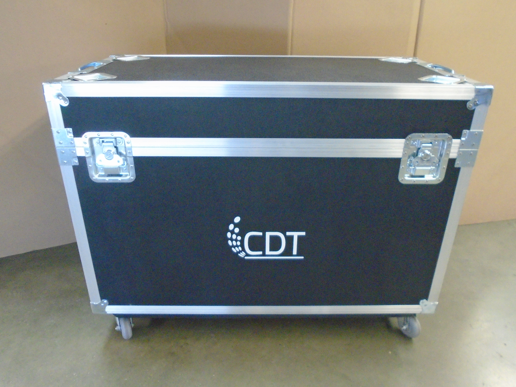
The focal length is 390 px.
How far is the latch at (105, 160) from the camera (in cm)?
91.8
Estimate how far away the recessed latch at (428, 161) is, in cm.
92.5
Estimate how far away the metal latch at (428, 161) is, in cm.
92.5
